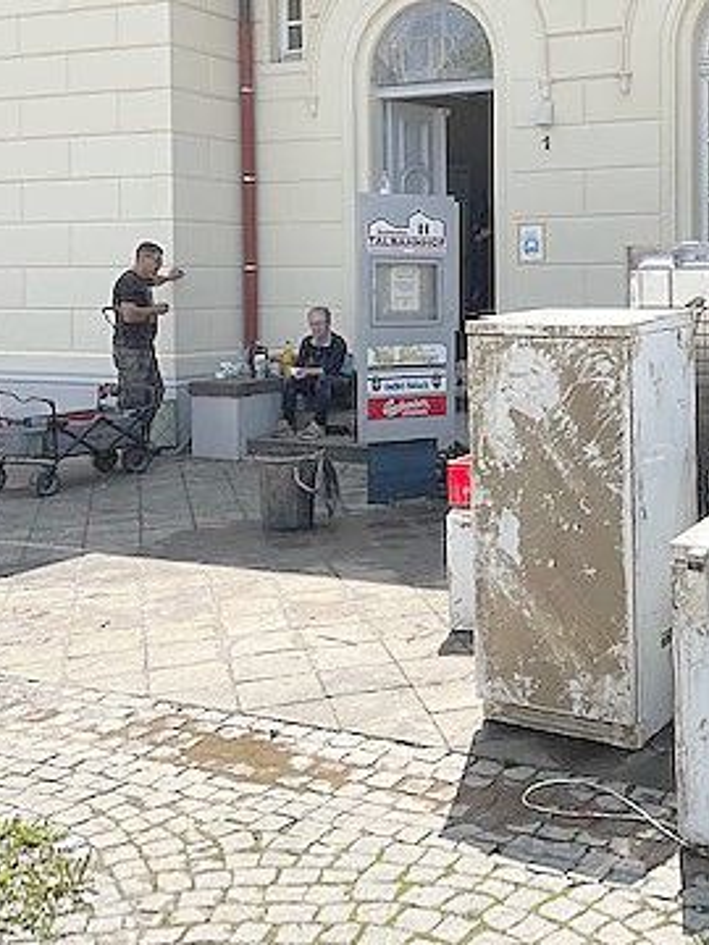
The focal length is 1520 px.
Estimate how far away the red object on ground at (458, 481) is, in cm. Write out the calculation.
Edge pixels: (459, 456), (458, 509)
True span ≈ 22.3 cm
Span in pixels = √((459 − 458)² + (509 − 456)²) = 53 px
Depth = focal length × true span ÷ span in pixels = 1520 × 22.3 ÷ 53 = 639.5 cm
